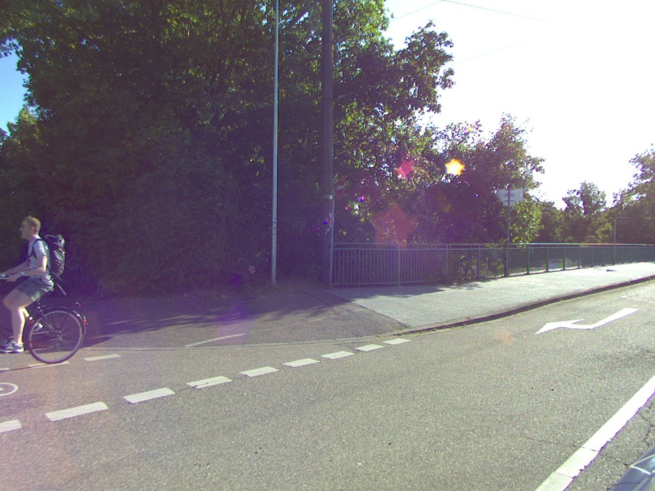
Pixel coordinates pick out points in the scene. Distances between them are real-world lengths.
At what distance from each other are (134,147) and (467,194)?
13.7 meters

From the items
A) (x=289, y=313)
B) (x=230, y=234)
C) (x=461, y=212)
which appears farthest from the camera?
(x=461, y=212)

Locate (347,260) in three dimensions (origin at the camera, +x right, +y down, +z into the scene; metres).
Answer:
(0.63, 0.47, 14.95)

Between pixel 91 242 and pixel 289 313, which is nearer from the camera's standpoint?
pixel 289 313

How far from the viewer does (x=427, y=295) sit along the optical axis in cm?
1200

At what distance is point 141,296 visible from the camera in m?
11.7

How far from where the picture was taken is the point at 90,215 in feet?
38.1

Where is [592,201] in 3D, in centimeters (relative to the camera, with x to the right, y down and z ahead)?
(4620, -748, 8438)

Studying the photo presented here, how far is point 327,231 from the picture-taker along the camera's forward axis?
47.4 ft

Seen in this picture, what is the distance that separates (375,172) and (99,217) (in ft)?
32.9

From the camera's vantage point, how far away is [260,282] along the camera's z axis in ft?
43.1

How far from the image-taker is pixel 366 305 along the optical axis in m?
10.3

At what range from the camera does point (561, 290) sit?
45.1 ft

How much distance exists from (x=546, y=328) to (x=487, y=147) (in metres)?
12.4

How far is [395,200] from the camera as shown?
569 inches

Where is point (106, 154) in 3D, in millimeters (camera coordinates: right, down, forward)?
(-5756, -2274, 11214)

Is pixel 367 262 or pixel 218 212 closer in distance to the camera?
pixel 218 212

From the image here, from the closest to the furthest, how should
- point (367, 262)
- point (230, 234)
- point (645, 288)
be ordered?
point (230, 234), point (367, 262), point (645, 288)

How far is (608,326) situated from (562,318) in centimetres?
87

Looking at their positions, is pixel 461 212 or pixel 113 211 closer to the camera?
pixel 113 211

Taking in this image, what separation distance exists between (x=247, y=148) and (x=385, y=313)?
9.25 m

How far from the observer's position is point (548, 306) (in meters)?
11.3

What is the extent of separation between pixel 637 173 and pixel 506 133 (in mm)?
56089
